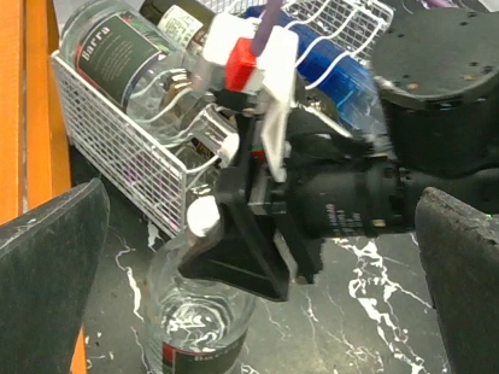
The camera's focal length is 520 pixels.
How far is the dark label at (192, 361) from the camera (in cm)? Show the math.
True size: about 6.1 cm
Edge pixels: (163, 365), (236, 356)
Apparent size = sqrt((236 - 163)^2 + (365 - 356)^2) = 74 px
Depth = focal length * true size / apparent size = 520 * 6.1 / 74 = 42.9 cm
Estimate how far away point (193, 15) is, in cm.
56.5
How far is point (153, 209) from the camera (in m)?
0.563
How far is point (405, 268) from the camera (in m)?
0.595
